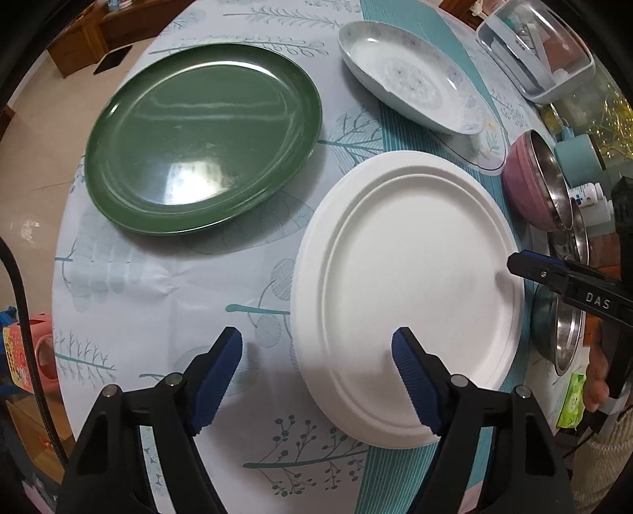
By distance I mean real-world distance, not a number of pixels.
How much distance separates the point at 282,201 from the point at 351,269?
6.2cm

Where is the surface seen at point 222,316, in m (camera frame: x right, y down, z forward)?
(-0.056, 0.029, 0.135)

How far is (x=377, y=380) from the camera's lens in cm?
15.0

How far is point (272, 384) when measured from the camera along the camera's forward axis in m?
0.138

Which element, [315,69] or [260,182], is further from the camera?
[315,69]

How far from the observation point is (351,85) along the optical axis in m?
0.174

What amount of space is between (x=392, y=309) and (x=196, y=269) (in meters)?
0.129

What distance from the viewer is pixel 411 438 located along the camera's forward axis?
0.135 meters

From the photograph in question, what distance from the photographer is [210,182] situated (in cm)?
13.7

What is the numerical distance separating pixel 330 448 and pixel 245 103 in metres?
0.260

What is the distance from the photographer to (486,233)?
18.1 centimetres

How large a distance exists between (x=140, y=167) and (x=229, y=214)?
0.275 feet

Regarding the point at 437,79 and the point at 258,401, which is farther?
the point at 437,79

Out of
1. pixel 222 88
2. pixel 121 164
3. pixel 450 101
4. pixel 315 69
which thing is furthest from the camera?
pixel 450 101

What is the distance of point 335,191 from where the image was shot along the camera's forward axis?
140 mm

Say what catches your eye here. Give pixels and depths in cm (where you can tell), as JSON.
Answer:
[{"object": "dish rack", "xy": [538, 44]}, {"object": "green plate", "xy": [202, 135], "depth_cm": 13.7}, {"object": "green packet", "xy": [572, 399]}, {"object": "pale patterned plate", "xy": [412, 77], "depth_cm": 19.3}, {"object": "large white plate", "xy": [408, 293], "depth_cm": 16.2}]

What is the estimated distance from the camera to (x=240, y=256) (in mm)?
141

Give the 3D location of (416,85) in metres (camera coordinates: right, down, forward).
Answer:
(0.110, -0.198, 0.192)
